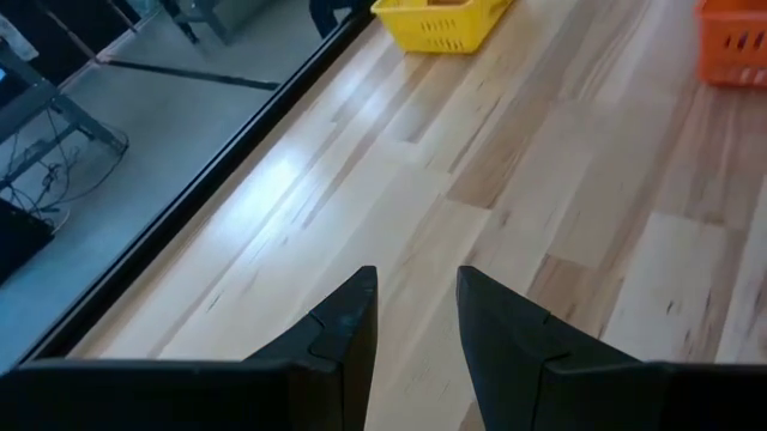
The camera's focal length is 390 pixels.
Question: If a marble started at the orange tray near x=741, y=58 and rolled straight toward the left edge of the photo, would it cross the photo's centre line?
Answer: yes

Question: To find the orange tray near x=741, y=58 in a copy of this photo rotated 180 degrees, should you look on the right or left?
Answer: left

